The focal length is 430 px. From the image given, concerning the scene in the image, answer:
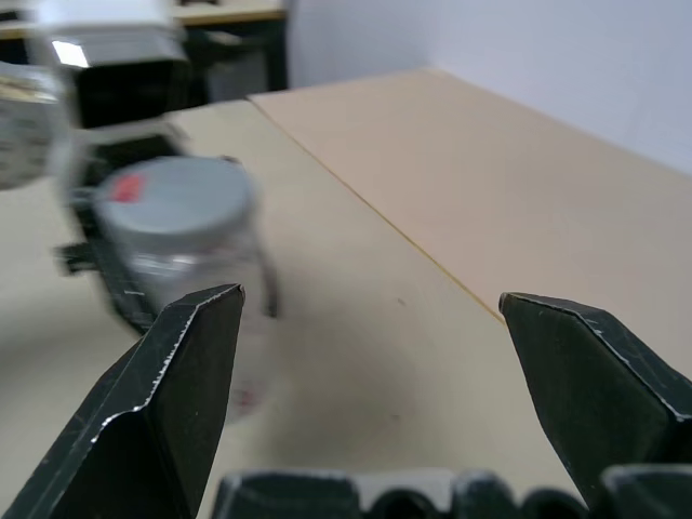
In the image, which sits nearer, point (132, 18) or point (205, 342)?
point (205, 342)

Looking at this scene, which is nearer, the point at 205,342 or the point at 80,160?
the point at 205,342

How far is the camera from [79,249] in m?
0.182

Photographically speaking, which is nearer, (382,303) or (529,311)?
(529,311)

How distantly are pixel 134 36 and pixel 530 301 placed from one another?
0.528 ft

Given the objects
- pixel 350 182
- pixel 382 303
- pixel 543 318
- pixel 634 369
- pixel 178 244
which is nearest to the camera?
pixel 634 369

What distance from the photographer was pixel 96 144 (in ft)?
0.604

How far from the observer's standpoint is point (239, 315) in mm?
100

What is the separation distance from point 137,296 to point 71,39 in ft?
0.303

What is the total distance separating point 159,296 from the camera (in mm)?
141

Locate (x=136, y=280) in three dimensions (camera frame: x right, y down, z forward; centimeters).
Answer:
(-6.9, 0.7, 14.4)

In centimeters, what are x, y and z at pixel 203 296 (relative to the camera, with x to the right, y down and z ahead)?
(-2.7, 0.7, 8.4)

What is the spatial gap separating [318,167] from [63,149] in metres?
0.367

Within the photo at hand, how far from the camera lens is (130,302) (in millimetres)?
148

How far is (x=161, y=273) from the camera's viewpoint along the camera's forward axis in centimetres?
13.4

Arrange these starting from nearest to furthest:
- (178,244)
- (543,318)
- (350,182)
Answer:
1. (543,318)
2. (178,244)
3. (350,182)

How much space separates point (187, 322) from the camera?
0.232 feet

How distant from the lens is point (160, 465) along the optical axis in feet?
0.201

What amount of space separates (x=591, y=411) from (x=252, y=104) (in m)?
0.737

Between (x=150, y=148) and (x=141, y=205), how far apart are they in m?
0.078

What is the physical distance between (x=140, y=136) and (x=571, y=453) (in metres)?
0.198

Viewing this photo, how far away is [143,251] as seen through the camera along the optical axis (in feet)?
0.431

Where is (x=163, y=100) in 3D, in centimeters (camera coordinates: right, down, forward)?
(-7.4, -6.7, 17.8)
